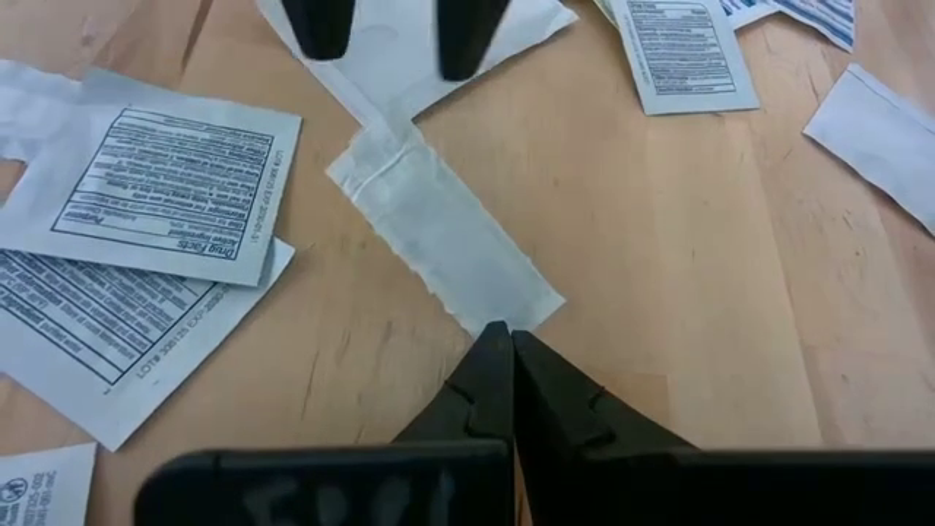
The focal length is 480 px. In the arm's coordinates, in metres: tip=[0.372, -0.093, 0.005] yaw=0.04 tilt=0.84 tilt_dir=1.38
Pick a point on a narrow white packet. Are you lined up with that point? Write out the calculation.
Narrow white packet: pixel (424, 211)
Where the gripper would land, going straight down: (513, 350)
Error right in the picture ≈ -0.023 m
Error up in the picture ≈ 0.034 m
Picture right, in the arm's axes = (cos(yaw), sin(yaw)) = (cos(0.04), sin(0.04)) = (0.999, 0.040)
Picture up, in the arm's axes = (-sin(yaw), cos(yaw)) = (-0.040, 0.999)
Move = error right × picture right + error up × picture up = -0.023 × (0.999, 0.040) + 0.034 × (-0.040, 0.999) = (-0.024, 0.033) m
Goal = tip + move = (0.372, -0.093) + (-0.024, 0.033) = (0.348, -0.060) m
Distance to move = √((-0.024)² + 0.033²) = 0.041 m
Lined up (within 0.02 m)? 0.041 ≥ 0.02, so no
